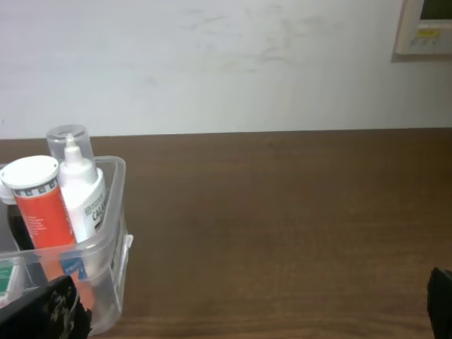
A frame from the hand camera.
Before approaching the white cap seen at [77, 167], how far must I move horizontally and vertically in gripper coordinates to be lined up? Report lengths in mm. left 127 millimetres; down 35 millimetres
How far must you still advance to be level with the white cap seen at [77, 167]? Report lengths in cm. 16.5 centimetres
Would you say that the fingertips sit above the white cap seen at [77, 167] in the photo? no
